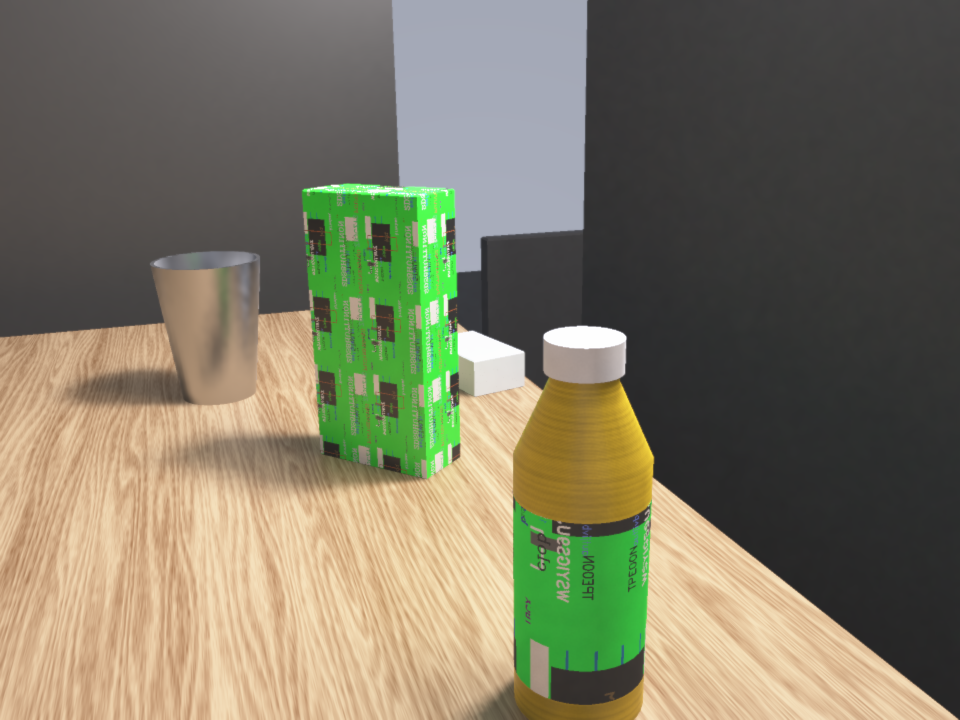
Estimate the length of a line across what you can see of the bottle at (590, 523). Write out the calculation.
Real size ~ 5.1 cm
Edges: (513, 523), (650, 523)
Size in the image = 650 - 513 = 137 px
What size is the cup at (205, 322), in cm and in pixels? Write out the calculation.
Real size ~ 13.3 cm
Edges: (205, 252), (205, 404)
Size in the image = 404 - 252 = 152 px
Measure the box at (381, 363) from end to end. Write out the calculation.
Real size ~ 18.4 cm
Edges: (378, 186), (384, 468)
Size in the image = sqrt((384 - 378)**2 + (468 - 186)**2) = 282 px
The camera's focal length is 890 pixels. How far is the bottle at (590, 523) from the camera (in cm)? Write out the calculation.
Distance from the camera = focal length * real size / size in the image = 890 * 5.1 / 137 = 33.1 cm
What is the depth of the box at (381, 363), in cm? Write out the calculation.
Distance from the camera = focal length * real size / size in the image = 890 * 18.4 / 282 = 58.1 cm
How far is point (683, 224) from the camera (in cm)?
90.2
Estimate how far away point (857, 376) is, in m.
0.685
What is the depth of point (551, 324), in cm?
196.4
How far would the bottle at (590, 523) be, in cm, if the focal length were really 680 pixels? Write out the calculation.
Distance from the camera = focal length * real size / size in the image = 680 * 5.1 / 137 = 25.3 cm
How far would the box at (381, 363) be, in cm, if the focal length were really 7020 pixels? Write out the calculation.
Distance from the camera = focal length * real size / size in the image = 7020 * 18.4 / 282 = 458.0 cm
